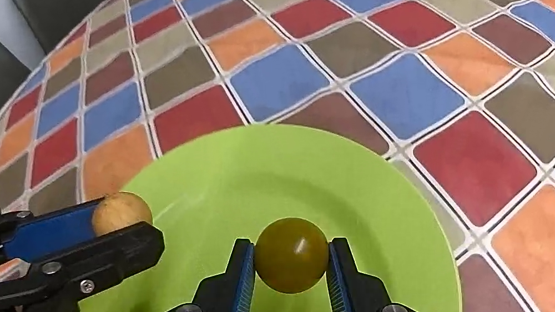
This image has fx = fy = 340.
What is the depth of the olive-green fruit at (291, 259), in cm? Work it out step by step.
Physical size ≈ 2.7 cm
Endpoints: (291, 217), (291, 293)
Apparent size = 293 − 217 = 76 px
Distance from the camera = focal length × physical size / apparent size = 340 × 2.7 / 76 = 12.1 cm
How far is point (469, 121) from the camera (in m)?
0.219
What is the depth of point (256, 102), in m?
0.268
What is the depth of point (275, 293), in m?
0.169
